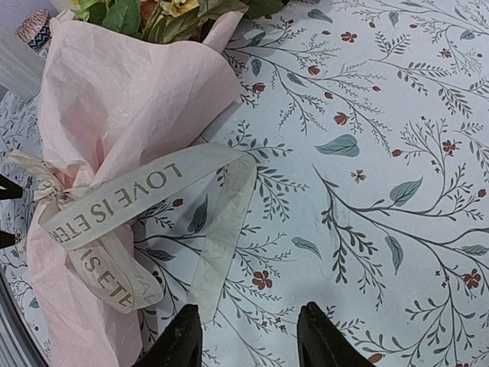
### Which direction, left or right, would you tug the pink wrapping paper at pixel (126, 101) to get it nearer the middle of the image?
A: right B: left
A

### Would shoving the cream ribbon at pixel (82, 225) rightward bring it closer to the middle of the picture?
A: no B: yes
B

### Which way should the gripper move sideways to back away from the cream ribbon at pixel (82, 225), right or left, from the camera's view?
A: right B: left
A

